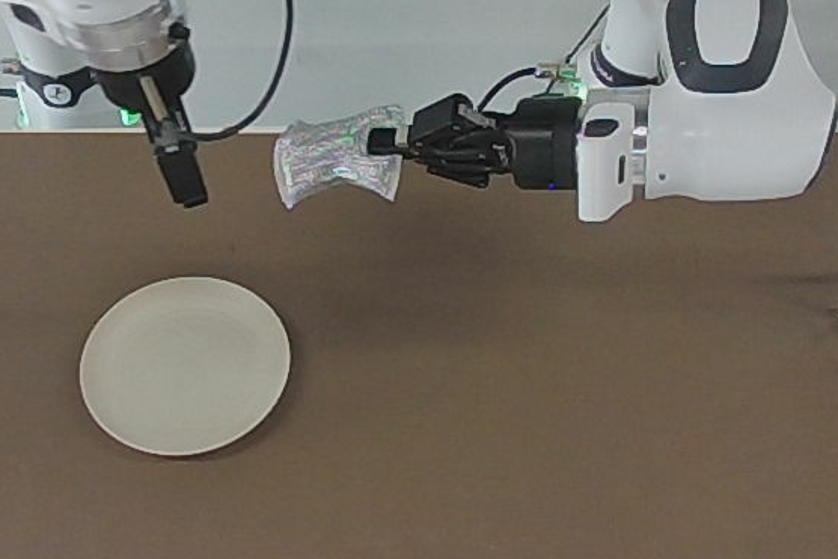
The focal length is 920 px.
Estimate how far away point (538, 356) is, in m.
1.047
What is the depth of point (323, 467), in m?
0.962
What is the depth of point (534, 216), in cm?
117.3
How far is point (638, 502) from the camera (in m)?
0.946
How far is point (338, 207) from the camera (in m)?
1.171
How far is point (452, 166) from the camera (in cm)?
78.1
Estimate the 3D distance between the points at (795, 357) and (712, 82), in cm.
49.7
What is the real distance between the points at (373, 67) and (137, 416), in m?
1.183
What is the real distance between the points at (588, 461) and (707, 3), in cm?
48.1
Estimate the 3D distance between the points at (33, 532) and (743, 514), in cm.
71.3
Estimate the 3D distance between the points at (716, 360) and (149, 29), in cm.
73.9
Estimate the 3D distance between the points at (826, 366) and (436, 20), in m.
1.101
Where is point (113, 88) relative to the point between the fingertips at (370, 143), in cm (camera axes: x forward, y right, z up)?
-14.2, -18.5, 1.4
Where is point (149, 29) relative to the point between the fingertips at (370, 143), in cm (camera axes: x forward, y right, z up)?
-19.9, -14.7, 3.9
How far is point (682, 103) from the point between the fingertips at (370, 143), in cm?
25.7
